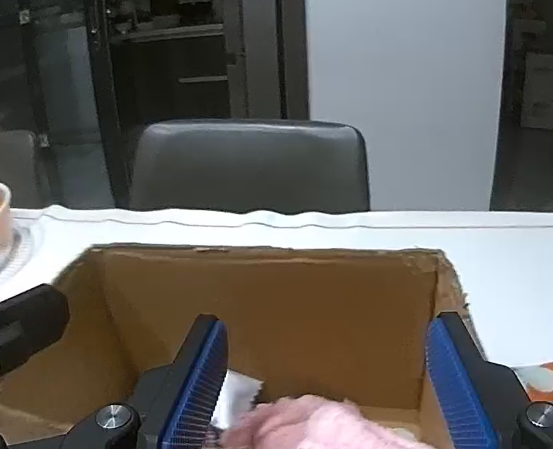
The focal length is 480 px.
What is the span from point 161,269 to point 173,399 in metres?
0.22

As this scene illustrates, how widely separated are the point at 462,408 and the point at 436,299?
0.19 m

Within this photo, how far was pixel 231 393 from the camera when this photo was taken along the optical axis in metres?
0.32

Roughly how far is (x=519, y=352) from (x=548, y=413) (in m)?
0.35

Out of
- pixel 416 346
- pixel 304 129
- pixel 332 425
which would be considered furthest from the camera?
pixel 304 129

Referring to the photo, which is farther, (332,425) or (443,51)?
(443,51)

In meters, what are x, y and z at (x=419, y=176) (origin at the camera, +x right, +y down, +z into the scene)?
(0.442, -0.147, 1.429)

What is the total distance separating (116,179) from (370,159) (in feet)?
3.12

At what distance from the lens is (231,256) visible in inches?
11.27

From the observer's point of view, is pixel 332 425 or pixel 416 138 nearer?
pixel 332 425

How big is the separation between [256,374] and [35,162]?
2.079ft

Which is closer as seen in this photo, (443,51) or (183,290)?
(183,290)

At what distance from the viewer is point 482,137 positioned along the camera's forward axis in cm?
133.4

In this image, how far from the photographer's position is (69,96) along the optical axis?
1635mm

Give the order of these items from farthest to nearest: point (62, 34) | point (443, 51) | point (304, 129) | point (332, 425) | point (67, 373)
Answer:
point (62, 34)
point (443, 51)
point (304, 129)
point (67, 373)
point (332, 425)

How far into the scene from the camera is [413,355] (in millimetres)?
302

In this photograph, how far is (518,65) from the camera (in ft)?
9.46

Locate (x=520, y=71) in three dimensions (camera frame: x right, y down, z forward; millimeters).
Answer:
(1694, -1071, 2897)

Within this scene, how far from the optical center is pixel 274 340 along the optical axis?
1.019ft

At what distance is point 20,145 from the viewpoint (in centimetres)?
76.1

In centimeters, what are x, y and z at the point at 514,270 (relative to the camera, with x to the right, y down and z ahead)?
(26.4, 5.5, 48.3)

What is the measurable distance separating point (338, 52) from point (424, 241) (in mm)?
899

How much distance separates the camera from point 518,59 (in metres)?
2.88
